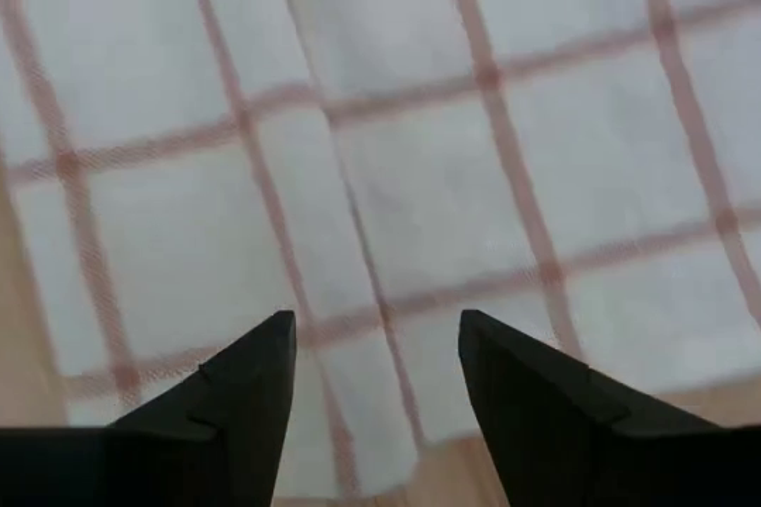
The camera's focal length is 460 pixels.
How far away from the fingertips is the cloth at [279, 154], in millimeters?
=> 74 millimeters
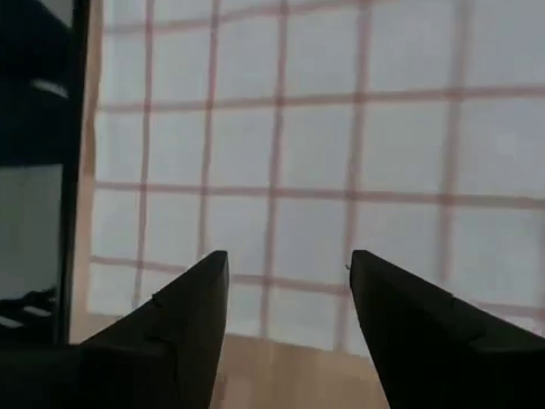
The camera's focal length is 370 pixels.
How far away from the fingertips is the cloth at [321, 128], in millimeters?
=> 161 millimeters
